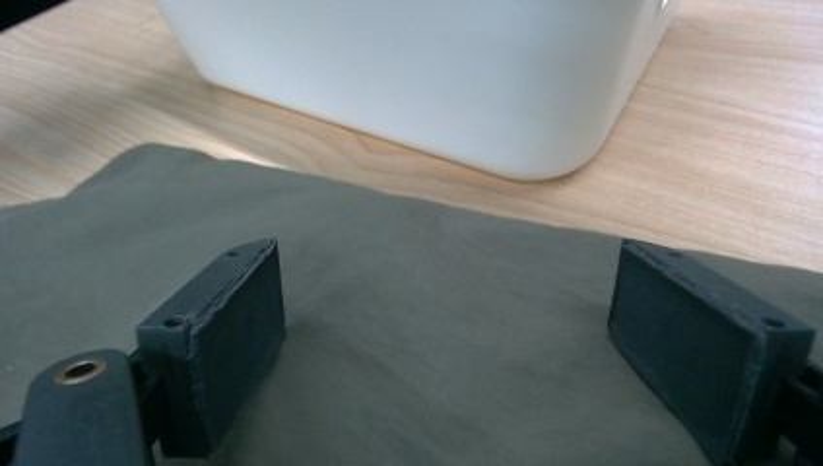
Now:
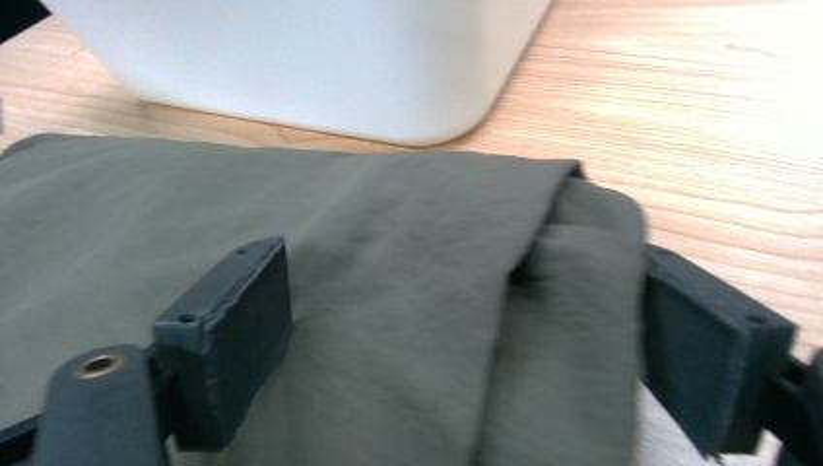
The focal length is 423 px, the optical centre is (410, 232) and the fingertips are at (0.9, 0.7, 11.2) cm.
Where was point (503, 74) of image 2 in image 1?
[617, 114]
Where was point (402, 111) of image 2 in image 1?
[504, 139]
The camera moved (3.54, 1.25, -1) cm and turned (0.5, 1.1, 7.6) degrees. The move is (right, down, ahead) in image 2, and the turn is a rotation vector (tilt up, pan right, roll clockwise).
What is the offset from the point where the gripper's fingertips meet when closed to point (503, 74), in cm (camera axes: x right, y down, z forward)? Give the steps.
Same point in image 1: (617, 114)
Lens distortion: small
Corrected for the turn = (617, 114) rotated by (-0.5, -1.1, -7.6) degrees = (590, 93)
Shift in x = 590 - 503 = 87 px
Pixels from centre = 590 - 410 = 180 px
Depth = (focal length * move right - pixels from centre * move ahead) / shift = (423 * 3.54 - 180 * (-1)) / 87 = (1497.42 - (-180)) / 87 = 1677.42 / 87 = 19.3 cm
Right of the camera = (x - centre x) * depth / focal length = (503 - 410) * 19.3 / 423 = 4.2 cm
Down from the camera = (y - centre y) * depth / focal length = (74 - 232) * 19.3 / 423 = -7.2 cm
From the fingertips = (right, down, depth) - fingertips = (4.2, -7.2, 19.3) - (0.9, 0.7, 11.2) = (3.3, -7.9, 8.1) cm
Between the fingers? no
